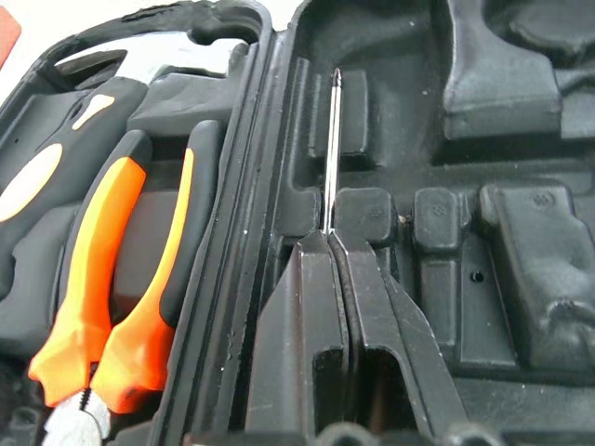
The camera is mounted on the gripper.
How far is the surface at (x=244, y=346) from where the picture was taken (m)? A rough figure will do. Leave out the unit. -> 0.10
As seen in the photo, which lies farther from the camera: the surface at (x=277, y=117) or the surface at (x=416, y=19)? -> surface at (x=416, y=19)
Tell me the distance between the camera and the surface at (x=84, y=110). I need it in m. A rough figure will do. Leave out the unit. -> 0.17
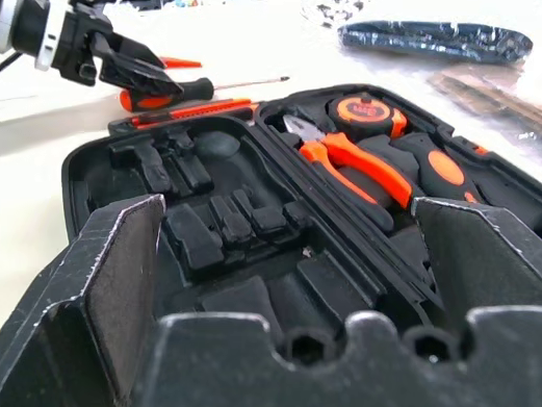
How far is the surface at (x=359, y=252) from where the picture was taken (m)? A rough figure will do. Leave out the unit. -> 0.23
As seen in the photo, which lies farther from the camera: the surface at (x=155, y=128) or the surface at (x=308, y=64)? -> surface at (x=308, y=64)
Tell me the distance between the camera and the surface at (x=298, y=123). I need it in m. A rough figure will do. Leave out the unit. -> 0.35
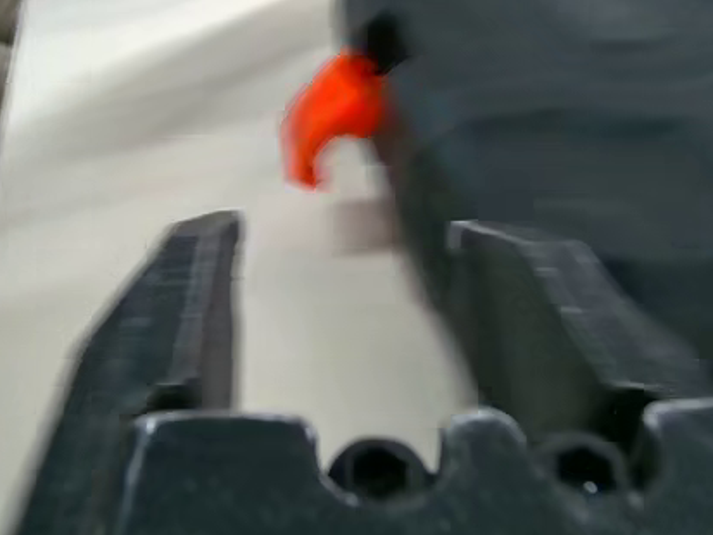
How far is the surface at (x=570, y=435) from where the picture was taken (m)? A rough figure will do. Leave out the unit. -> 0.07
As seen in the photo, which lies farther from the camera: the surface at (x=380, y=478) or the surface at (x=283, y=399)? -> surface at (x=283, y=399)
Tell me the distance between the camera and the surface at (x=233, y=435). I need it in m. A rough figure will do. Leave out the unit. -> 0.06
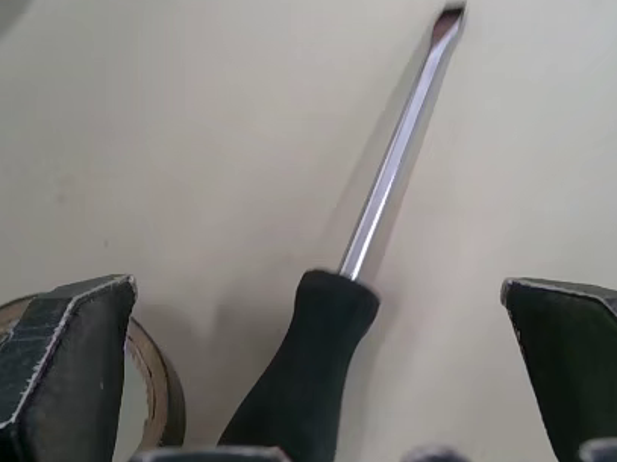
How far is the surface at (x=253, y=305) from where the picture was taken (m)? A rough figure will do. Leave out the unit. -> 0.14
As seen in the photo, which lies farther from the camera: the surface at (x=350, y=65) or the surface at (x=12, y=277)? -> surface at (x=350, y=65)
Tell me the distance between the camera and the surface at (x=246, y=234). I need it in m. A rough figure will do. Leave out the unit. -> 0.15
